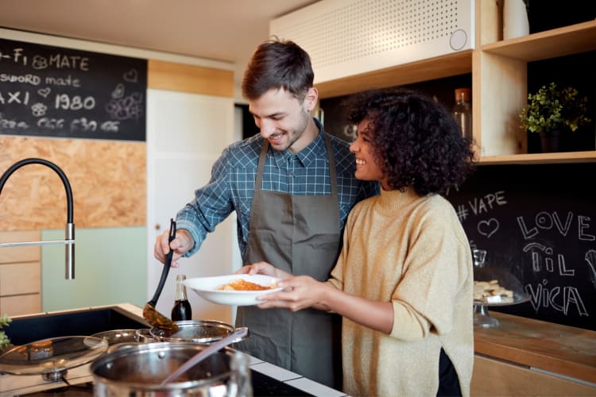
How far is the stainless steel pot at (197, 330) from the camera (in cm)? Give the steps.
Edges: (149, 330), (233, 330)
True size ~ 21.1 cm
Size in pixels = 233 - 149 = 84 px
Focal length ~ 550 px
Distance = focal length * true size / size in pixels = 550 * 21.1 / 84 = 138.2 cm
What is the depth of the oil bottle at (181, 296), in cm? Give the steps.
Edges: (181, 274), (181, 321)
True size ~ 14.2 cm
Size in pixels = 321 - 274 = 47 px
Distance = focal length * true size / size in pixels = 550 * 14.2 / 47 = 166.2 cm
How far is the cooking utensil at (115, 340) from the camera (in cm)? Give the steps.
Edges: (95, 337), (137, 330)
True size ~ 11.5 cm
Size in pixels = sqrt((137 - 95)**2 + (337 - 330)**2) = 43 px
Distance = focal length * true size / size in pixels = 550 * 11.5 / 43 = 147.1 cm
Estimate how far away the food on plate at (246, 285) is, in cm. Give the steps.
Edges: (219, 287), (275, 286)
True size ~ 13.8 cm
Size in pixels = sqrt((275 - 219)**2 + (287 - 286)**2) = 56 px
Distance = focal length * true size / size in pixels = 550 * 13.8 / 56 = 135.5 cm
